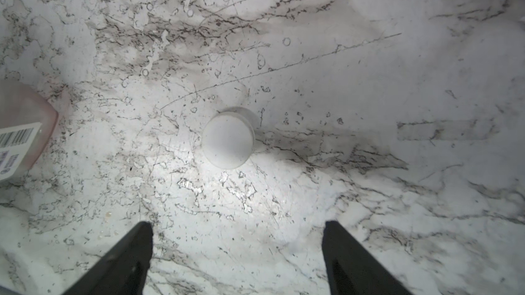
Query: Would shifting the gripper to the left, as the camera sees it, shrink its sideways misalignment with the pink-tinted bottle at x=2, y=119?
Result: yes
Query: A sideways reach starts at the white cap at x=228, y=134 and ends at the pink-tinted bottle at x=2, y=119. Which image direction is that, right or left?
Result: left
